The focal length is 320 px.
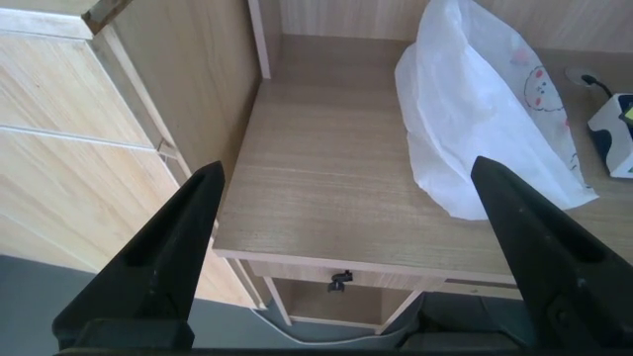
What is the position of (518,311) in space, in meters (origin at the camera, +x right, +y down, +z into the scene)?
(0.635, 0.393, 1.017)

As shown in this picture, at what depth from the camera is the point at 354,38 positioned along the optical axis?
25.43 inches

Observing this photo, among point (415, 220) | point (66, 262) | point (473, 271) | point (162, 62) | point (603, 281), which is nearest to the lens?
point (603, 281)

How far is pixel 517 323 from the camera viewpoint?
3.257ft

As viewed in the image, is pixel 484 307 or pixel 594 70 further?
pixel 484 307

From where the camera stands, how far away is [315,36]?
651mm

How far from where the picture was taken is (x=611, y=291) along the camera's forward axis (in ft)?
0.238

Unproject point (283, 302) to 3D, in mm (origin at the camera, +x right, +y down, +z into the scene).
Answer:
(-71, 273, 763)

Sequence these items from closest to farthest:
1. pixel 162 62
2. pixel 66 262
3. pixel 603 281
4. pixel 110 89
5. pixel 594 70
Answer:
pixel 603 281, pixel 110 89, pixel 162 62, pixel 594 70, pixel 66 262

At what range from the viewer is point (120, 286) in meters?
0.077

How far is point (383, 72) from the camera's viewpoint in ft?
1.931

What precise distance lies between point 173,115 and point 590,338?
36.7 cm

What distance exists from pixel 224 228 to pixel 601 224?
1.589ft

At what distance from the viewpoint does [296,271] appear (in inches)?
19.05

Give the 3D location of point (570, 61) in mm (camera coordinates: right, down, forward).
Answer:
(475, -228, 606)

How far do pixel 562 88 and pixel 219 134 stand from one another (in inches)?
22.89

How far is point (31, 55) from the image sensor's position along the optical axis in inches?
10.45

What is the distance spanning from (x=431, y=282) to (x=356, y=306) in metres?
0.492

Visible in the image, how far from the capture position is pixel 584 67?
0.597 meters

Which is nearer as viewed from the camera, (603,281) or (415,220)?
(603,281)

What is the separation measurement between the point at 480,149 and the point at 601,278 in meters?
0.340

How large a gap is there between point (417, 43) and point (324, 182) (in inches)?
9.36

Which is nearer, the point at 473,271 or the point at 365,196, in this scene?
the point at 473,271
